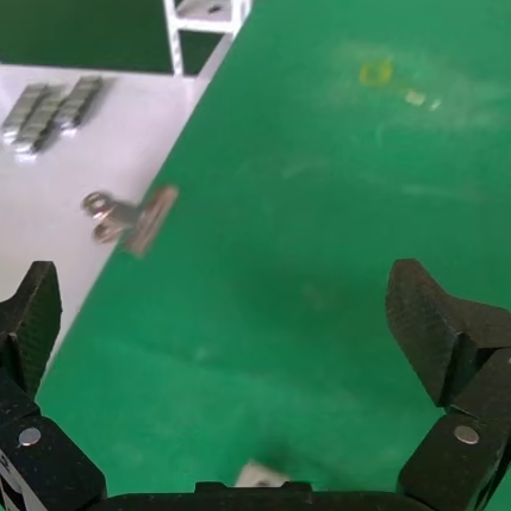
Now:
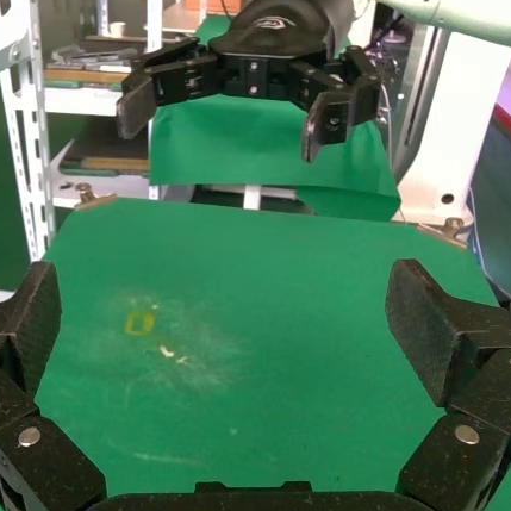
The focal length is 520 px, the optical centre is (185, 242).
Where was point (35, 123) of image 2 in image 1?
out of view
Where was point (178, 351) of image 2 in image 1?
[428, 99]
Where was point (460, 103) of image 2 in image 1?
out of view
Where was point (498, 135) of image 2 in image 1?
out of view
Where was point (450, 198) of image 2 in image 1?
out of view
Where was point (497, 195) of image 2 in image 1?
out of view
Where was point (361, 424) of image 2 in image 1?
out of view
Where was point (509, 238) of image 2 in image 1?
out of view
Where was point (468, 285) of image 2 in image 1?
out of view
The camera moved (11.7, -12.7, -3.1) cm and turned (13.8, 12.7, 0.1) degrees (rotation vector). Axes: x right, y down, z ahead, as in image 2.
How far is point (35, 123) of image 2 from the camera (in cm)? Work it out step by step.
Same point in image 1: out of view, so can't triangulate
Estimated depth ≈ 65.1 cm
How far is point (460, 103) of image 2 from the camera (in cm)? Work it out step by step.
Same point in image 1: out of view, so can't triangulate
Estimated depth ≈ 162.8 cm
